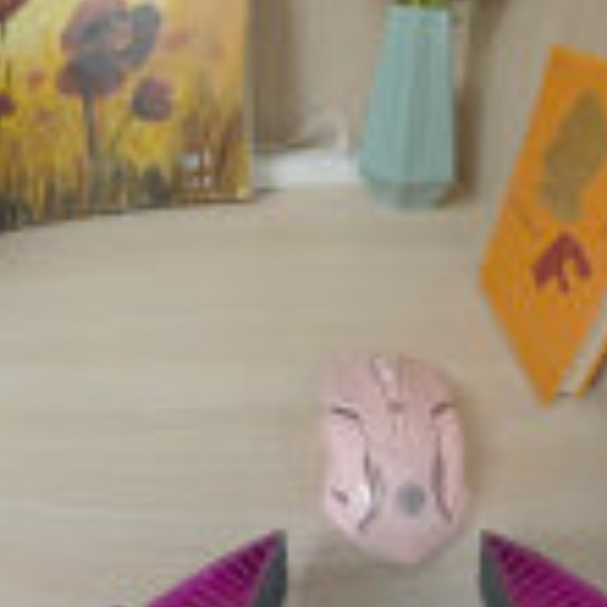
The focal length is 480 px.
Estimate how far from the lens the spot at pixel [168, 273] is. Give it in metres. 0.387 meters
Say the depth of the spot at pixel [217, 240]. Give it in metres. 0.426 meters
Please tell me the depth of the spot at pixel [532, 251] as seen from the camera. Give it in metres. 0.271 meters
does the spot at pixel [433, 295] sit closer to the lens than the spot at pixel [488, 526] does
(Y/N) N
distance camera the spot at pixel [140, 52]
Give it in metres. 0.410 meters
